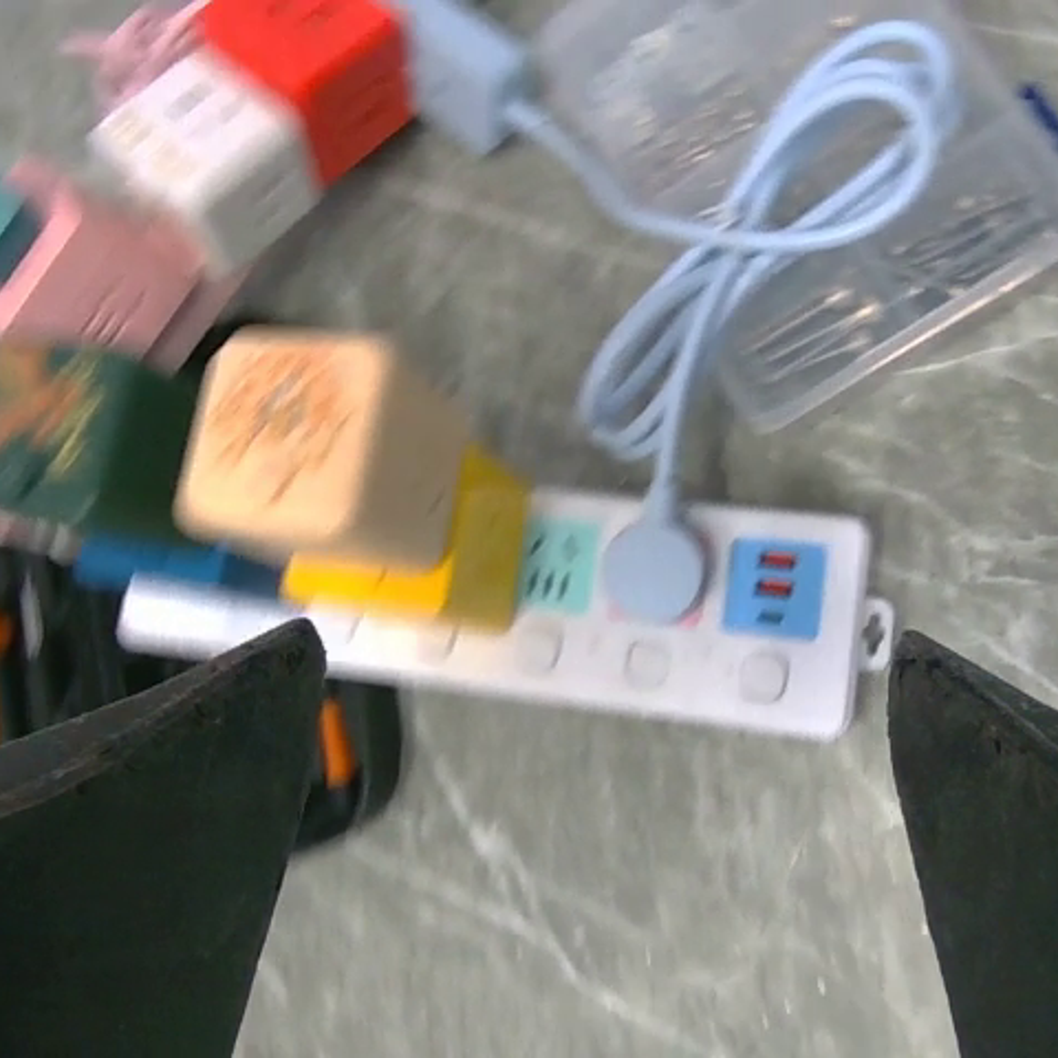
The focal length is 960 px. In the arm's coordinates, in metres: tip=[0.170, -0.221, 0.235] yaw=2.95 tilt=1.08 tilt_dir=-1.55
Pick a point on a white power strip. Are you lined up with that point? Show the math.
White power strip: at (752, 671)
Spot straight below the gripper: (838, 667)
Gap right in the image ≈ -0.028 m
Gap up in the image ≈ -0.001 m
Image right, in the arm's axes = (cos(yaw), sin(yaw)) = (cos(2.95), sin(2.95)) = (-0.982, 0.190)
Image up, in the arm's axes = (-sin(yaw), cos(yaw)) = (-0.190, -0.982)
Move = gap right · image right + gap up · image up = -0.028 · (-0.982, 0.190) + (-0.001) · (-0.190, -0.982) = (0.028, -0.004) m
Target = tip + move = (0.170, -0.221) + (0.028, -0.004) = (0.198, -0.225) m
Length of the move = √(0.028² + (-0.004)²) = 0.028 m
Lined up (within 0.02 m)? 0.028 ≥ 0.02, so no
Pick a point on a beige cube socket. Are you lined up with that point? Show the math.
Beige cube socket: at (331, 439)
Spot straight below the gripper: (838, 667)
Gap right in the image ≈ -0.107 m
Gap up in the image ≈ 0.058 m
Image right, in the arm's axes = (cos(yaw), sin(yaw)) = (cos(2.95), sin(2.95)) = (-0.982, 0.190)
Image up, in the arm's axes = (-sin(yaw), cos(yaw)) = (-0.190, -0.982)
Move = gap right · image right + gap up · image up = -0.107 · (-0.982, 0.190) + 0.058 · (-0.190, -0.982) = (0.094, -0.077) m
Target = tip + move = (0.170, -0.221) + (0.094, -0.077) = (0.264, -0.298) m
Length of the move = √(0.094² + (-0.077)²) = 0.122 m
Lined up (within 0.02 m)? 0.122 ≥ 0.02, so no
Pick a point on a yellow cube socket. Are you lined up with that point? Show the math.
Yellow cube socket: at (461, 594)
Spot straight below the gripper: (838, 667)
Gap right in the image ≈ -0.113 m
Gap up in the image ≈ 0.023 m
Image right, in the arm's axes = (cos(yaw), sin(yaw)) = (cos(2.95), sin(2.95)) = (-0.982, 0.190)
Image up, in the arm's axes = (-sin(yaw), cos(yaw)) = (-0.190, -0.982)
Move = gap right · image right + gap up · image up = -0.113 · (-0.982, 0.190) + 0.023 · (-0.190, -0.982) = (0.107, -0.044) m
Target = tip + move = (0.170, -0.221) + (0.107, -0.044) = (0.277, -0.265) m
Length of the move = √(0.107² + (-0.044)²) = 0.116 m
Lined up (within 0.02 m)? 0.116 ≥ 0.02, so no
